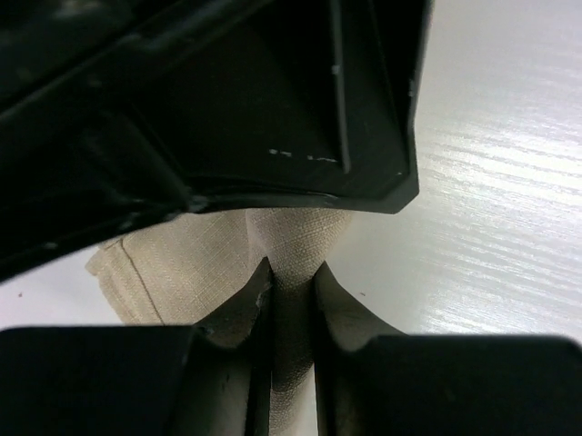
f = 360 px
the cloth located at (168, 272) axial distance ahead of gripper:
1.1 centimeters
the cloth left/right of gripper:
left
